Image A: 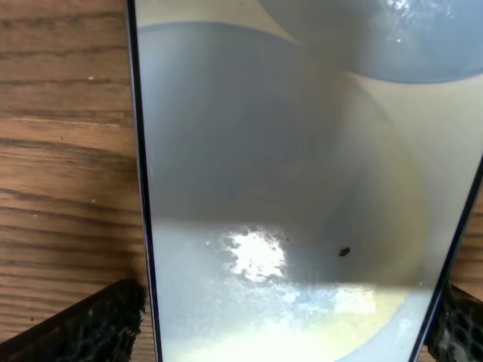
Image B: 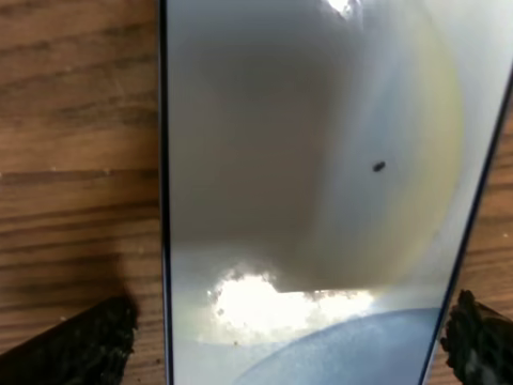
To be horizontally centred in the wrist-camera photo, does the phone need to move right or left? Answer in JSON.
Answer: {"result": "left"}
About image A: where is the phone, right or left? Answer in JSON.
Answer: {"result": "right"}
